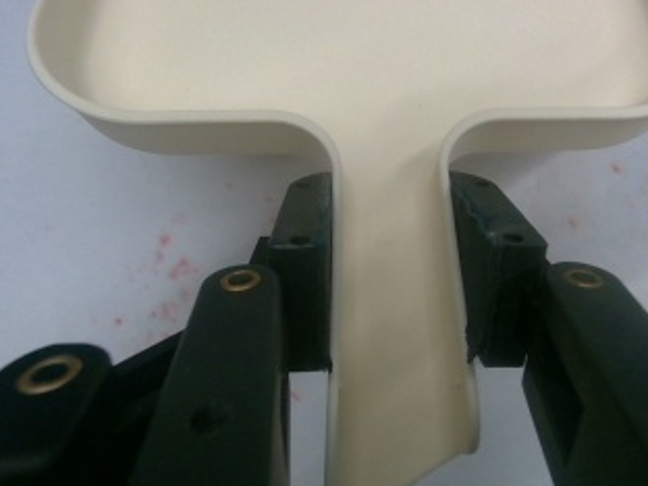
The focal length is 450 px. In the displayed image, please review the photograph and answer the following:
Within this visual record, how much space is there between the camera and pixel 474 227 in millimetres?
82

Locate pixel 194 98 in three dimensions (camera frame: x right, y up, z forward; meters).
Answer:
(-0.034, 0.038, 0.123)

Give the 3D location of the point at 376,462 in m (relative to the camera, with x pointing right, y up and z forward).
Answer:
(0.010, -0.042, 0.086)

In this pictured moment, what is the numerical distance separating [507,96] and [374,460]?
0.316 ft

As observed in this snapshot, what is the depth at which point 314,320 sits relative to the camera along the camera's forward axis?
78 millimetres

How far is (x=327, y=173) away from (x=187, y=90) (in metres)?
0.05

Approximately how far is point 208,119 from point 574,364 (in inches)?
3.25

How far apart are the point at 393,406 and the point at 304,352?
23 millimetres

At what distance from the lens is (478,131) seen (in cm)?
10.0

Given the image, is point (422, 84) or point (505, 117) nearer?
point (505, 117)

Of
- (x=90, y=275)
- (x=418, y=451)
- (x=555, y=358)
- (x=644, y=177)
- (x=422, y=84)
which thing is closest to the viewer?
(x=555, y=358)

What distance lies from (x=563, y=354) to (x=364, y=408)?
4.2cm

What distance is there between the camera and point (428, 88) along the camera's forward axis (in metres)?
0.12

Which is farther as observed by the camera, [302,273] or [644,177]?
[644,177]

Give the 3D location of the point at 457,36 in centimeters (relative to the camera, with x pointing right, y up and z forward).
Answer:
(3.9, 6.0, 12.7)

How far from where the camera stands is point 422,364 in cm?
9.2

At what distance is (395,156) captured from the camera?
4.37 inches

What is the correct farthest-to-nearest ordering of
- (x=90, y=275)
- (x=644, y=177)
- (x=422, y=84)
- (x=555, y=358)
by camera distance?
(x=90, y=275)
(x=644, y=177)
(x=422, y=84)
(x=555, y=358)

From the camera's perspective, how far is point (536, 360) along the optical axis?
73mm

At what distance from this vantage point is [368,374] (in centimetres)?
9.2

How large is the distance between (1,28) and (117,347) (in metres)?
0.17

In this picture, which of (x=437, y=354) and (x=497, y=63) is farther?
(x=497, y=63)

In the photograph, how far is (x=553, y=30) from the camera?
12.3 centimetres
